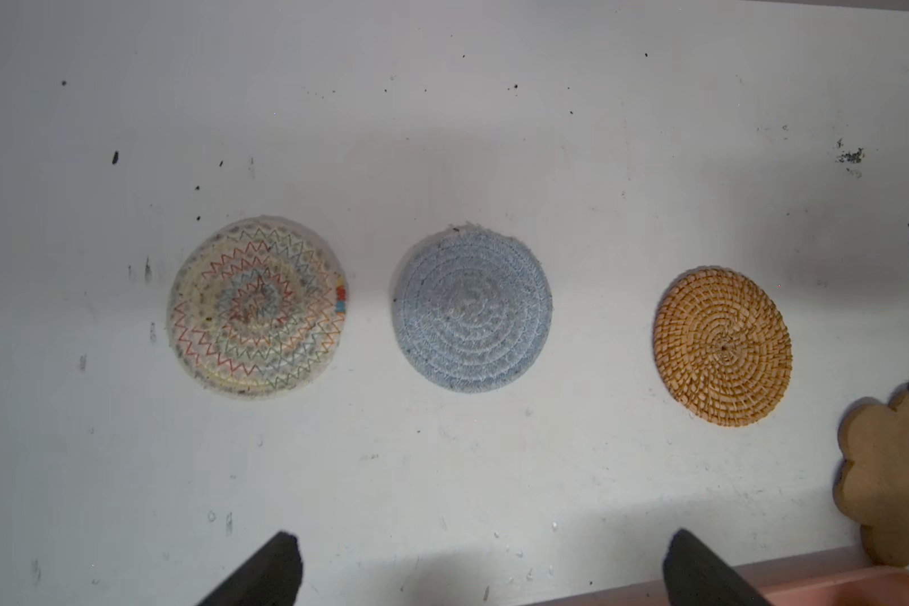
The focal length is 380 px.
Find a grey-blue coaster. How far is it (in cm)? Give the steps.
Location: (471, 311)
Opposite edges: (443, 387), (497, 232)
Apparent size = sqrt((497 - 443)^2 + (387 - 232)^2) = 164 px
Real size: about 10.6 cm
Depth = focal length * real size / apparent size = 380 * 10.6 / 164 = 24.6 cm
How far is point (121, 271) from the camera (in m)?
0.236
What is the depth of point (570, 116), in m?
0.294
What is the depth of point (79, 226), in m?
0.237
